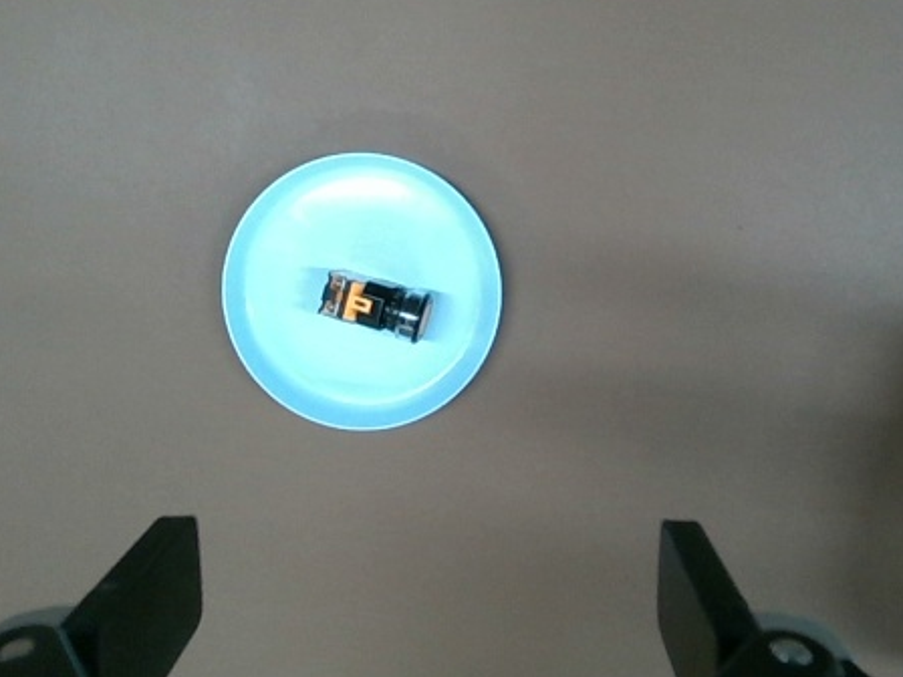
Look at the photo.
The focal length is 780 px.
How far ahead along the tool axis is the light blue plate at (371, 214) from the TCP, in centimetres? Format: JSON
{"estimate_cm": 37.2}

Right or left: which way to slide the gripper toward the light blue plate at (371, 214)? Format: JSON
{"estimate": "left"}

